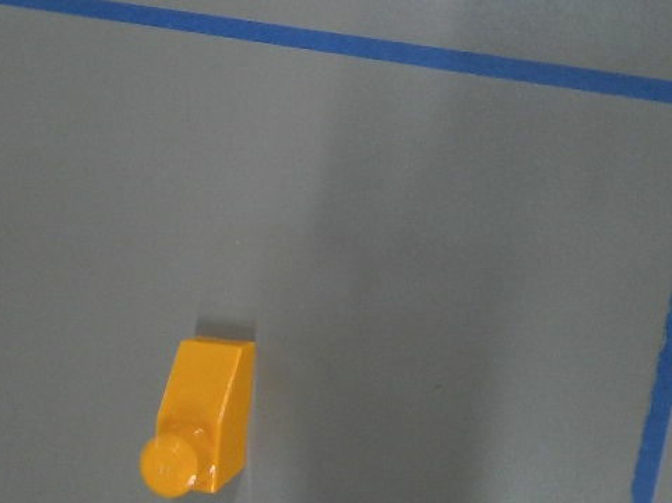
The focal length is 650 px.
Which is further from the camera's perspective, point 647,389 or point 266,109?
point 266,109

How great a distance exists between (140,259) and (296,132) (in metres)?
0.10

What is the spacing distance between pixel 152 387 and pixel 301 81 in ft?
0.57

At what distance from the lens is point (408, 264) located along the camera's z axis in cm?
30.9

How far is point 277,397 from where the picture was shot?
12.69 inches

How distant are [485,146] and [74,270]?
22.1 cm

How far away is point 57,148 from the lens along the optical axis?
34.8cm

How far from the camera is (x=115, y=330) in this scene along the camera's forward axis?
0.34 metres

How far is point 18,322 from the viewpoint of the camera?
353mm

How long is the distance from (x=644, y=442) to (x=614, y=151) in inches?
5.19

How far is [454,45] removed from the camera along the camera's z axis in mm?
304

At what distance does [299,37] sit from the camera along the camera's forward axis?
32.0 cm

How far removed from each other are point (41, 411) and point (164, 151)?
0.15 m

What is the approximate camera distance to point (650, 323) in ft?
0.94

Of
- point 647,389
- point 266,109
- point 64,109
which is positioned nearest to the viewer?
point 647,389

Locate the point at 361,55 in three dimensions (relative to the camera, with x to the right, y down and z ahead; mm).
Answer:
(12, -96, 314)

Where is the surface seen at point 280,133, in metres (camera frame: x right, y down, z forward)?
(-0.028, -0.059, 0.323)

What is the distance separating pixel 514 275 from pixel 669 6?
0.459 feet

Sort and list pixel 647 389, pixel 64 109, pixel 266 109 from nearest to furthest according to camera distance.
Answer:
pixel 647 389
pixel 266 109
pixel 64 109

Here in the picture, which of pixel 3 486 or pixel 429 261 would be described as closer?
pixel 429 261

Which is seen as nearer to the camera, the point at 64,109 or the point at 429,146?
the point at 429,146

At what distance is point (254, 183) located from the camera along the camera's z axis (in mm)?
325

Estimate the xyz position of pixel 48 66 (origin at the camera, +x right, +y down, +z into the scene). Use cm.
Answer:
(-15.4, -9.9, 35.0)
